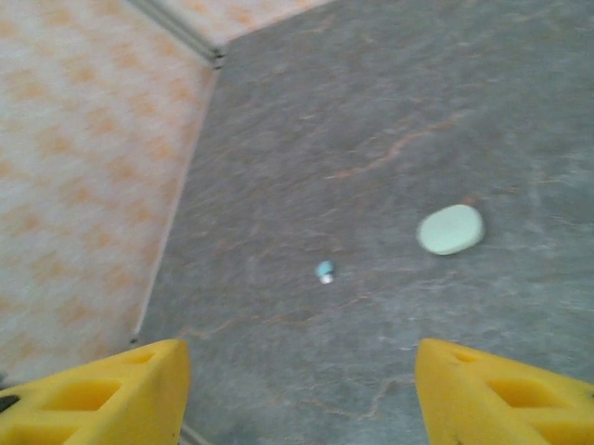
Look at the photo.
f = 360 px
Input: Estimate the distance that separates the surface at (x=525, y=99) and the pale mint oval case seen at (x=451, y=229). Answer in m. Format: JSON
Output: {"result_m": 0.155}
Input: Estimate the distance that separates the surface at (x=34, y=209) and the surface at (x=197, y=418). Answer in m. Format: JSON
Output: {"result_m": 0.447}
Input: Estimate the distance that separates the surface at (x=311, y=260) and the surface at (x=419, y=105). Answer in m. Format: JSON
Output: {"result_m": 0.235}
Input: Estimate the distance that separates the surface at (x=268, y=189) and the surface at (x=375, y=281). Answer in m. Format: JSON
Output: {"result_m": 0.236}
